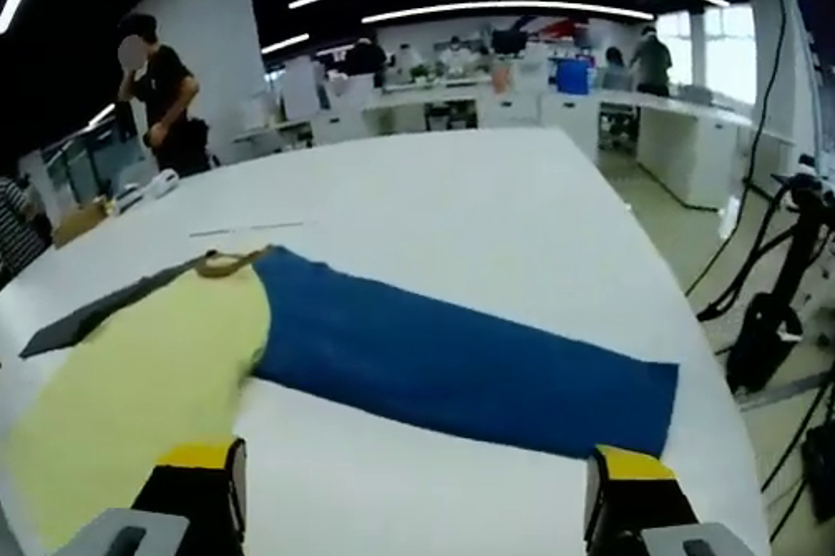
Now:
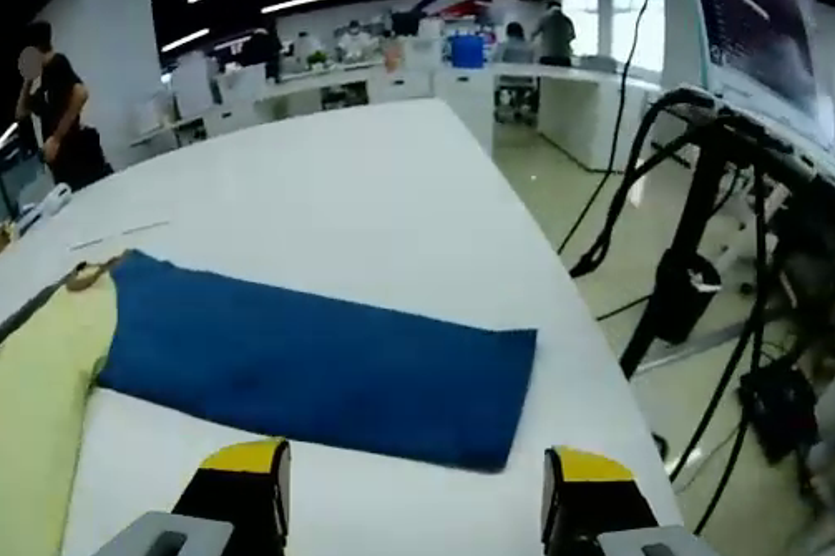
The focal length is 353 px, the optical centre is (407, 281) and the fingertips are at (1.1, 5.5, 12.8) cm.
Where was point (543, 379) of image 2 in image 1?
[682, 407]
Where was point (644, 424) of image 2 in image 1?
[755, 465]
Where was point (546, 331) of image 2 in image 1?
[683, 366]
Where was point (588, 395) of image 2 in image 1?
[713, 430]
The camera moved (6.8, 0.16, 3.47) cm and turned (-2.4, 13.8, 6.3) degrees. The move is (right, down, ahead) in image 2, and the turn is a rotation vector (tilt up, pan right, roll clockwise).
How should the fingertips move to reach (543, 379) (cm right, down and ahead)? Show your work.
In image 1: (682, 407)
Lens distortion: too large to triangulate
Depth: about 17.9 cm
Right of the camera: about 7.5 cm
Down from the camera: about 5.4 cm
Offset = (right, down, depth) - fingertips = (7.5, 5.4, 17.9) - (1.1, 5.5, 12.8) = (6.4, -0.1, 5.1) cm
Would closing now pinch that exact spot? no
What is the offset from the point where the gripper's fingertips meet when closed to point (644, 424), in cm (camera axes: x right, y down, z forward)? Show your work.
In image 1: (755, 465)
Lens distortion: too large to triangulate
Depth: about 14.7 cm
Right of the camera: about 12.8 cm
Down from the camera: about 7.7 cm
Offset = (right, down, depth) - fingertips = (12.8, 7.7, 14.7) - (1.1, 5.5, 12.8) = (11.7, 2.2, 1.9) cm
Would closing now pinch that exact spot? no
